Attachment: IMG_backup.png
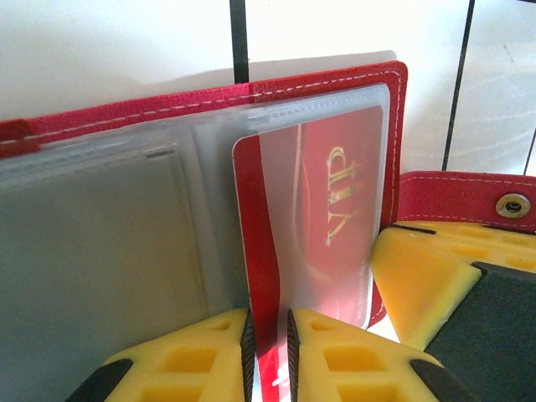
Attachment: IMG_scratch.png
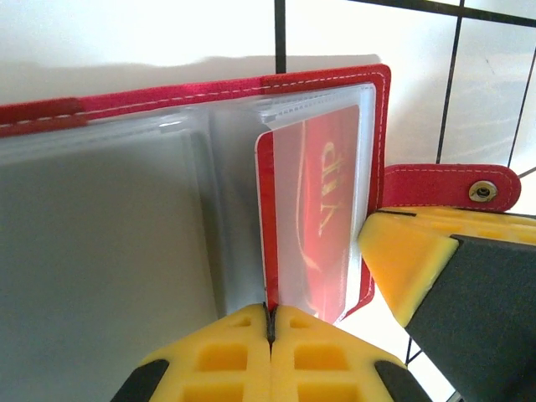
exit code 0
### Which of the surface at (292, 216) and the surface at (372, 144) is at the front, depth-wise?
The surface at (292, 216) is closer to the camera.

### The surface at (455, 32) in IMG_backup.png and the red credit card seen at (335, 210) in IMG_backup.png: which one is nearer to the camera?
Looks like the red credit card seen at (335, 210) in IMG_backup.png.

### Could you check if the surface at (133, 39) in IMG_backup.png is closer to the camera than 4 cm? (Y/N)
N.

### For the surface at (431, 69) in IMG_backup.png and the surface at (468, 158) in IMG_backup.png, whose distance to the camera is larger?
My answer is the surface at (468, 158) in IMG_backup.png.

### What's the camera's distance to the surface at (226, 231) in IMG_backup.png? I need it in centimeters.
Approximately 8.0 cm.

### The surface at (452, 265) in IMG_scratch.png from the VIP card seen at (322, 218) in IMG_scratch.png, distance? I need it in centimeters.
Roughly 4.2 cm in a straight line.

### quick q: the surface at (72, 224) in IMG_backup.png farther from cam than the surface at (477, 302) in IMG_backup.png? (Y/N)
N.

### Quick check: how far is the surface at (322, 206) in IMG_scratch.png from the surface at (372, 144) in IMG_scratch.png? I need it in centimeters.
Estimated: 3.5 cm.

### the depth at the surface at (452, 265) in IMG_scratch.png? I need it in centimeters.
It's roughly 9.9 cm from the lens.

